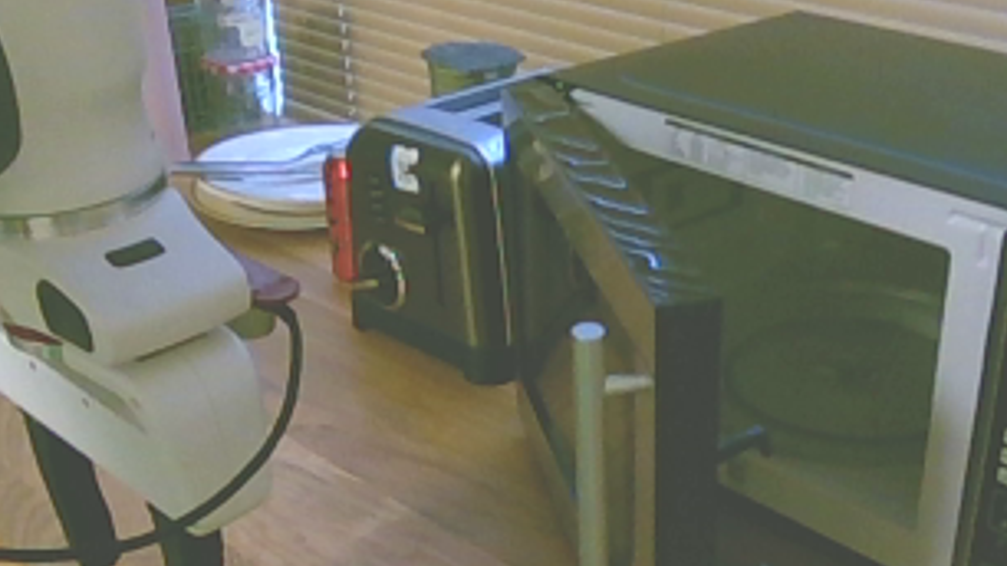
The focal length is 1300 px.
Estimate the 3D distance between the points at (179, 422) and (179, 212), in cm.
9.0
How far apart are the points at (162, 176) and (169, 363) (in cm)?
8.1
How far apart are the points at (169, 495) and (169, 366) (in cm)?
5.7
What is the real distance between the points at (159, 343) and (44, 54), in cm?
10.7
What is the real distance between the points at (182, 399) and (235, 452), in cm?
3.2
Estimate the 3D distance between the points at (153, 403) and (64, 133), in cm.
10.2
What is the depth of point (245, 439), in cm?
50.8
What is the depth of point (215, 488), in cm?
50.4
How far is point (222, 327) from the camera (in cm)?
49.8
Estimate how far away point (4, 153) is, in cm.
44.0
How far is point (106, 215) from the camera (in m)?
0.49
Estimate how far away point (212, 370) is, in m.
0.49
